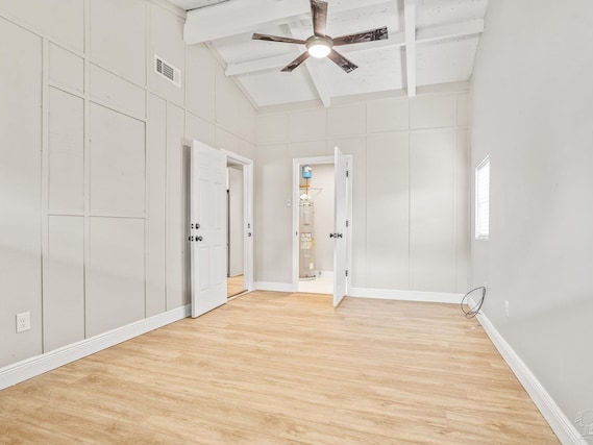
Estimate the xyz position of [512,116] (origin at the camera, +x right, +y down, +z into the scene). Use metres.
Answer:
(1.76, -0.87, 2.72)

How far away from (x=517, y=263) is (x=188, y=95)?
153 inches

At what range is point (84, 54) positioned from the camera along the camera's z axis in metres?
2.87

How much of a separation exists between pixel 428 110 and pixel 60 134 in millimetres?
4502

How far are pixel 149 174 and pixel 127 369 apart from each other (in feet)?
6.30

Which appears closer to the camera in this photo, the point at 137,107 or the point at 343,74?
the point at 137,107

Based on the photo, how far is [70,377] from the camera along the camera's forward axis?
8.12 ft

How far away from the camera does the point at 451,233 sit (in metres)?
4.82

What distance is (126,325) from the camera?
3.29 meters

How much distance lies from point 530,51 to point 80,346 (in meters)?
4.12

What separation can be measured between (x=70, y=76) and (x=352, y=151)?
3728mm

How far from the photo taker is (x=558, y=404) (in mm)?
1811

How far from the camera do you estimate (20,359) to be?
7.99ft

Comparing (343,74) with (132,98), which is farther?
(343,74)

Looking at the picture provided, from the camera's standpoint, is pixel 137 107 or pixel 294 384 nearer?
pixel 294 384

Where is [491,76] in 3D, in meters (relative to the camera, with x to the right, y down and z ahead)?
(2.00, -1.50, 3.43)

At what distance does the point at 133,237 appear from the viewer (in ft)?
11.1

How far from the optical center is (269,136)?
18.9 ft

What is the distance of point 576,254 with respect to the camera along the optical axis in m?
1.64

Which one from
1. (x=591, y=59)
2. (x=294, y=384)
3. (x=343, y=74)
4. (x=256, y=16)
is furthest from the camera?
(x=343, y=74)

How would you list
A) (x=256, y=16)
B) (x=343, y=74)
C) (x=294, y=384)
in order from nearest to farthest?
(x=294, y=384) < (x=256, y=16) < (x=343, y=74)

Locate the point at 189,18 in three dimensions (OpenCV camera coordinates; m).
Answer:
(-1.28, -2.44, 4.03)

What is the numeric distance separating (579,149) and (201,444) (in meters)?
2.41
